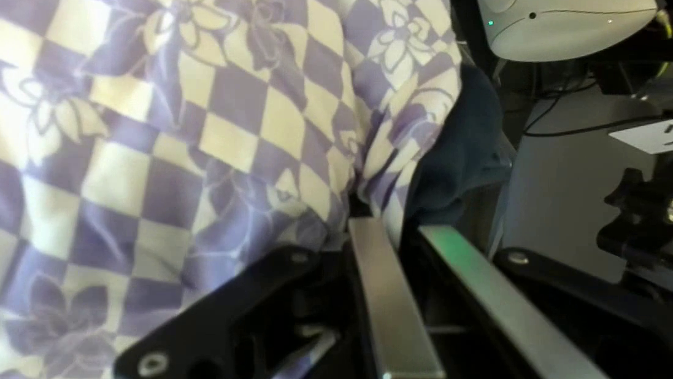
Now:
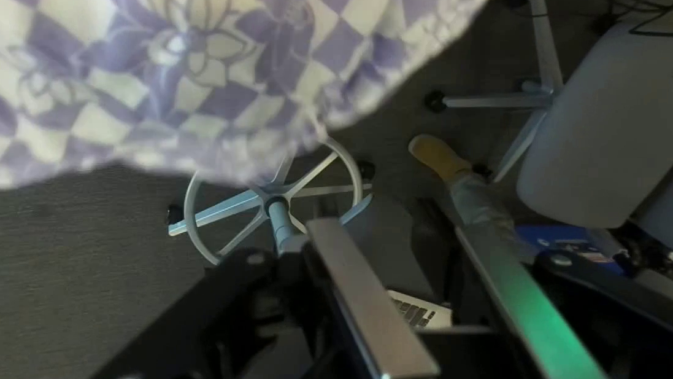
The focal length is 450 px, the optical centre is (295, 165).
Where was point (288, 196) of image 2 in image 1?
hidden
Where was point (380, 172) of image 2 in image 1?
hidden
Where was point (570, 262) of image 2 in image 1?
on the gripper
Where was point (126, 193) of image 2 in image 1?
hidden
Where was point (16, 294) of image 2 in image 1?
out of view
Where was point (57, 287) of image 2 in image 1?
out of view
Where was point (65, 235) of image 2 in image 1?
out of view
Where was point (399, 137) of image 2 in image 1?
hidden
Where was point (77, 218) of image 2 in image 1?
out of view
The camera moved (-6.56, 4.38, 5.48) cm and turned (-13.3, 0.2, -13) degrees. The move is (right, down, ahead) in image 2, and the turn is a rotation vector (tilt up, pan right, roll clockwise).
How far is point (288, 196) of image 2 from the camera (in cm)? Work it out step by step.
Same point in image 1: hidden, so can't triangulate
Estimated depth ≈ 139.3 cm
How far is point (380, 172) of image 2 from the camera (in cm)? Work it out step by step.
Same point in image 1: hidden, so can't triangulate
Estimated depth ≈ 161.2 cm
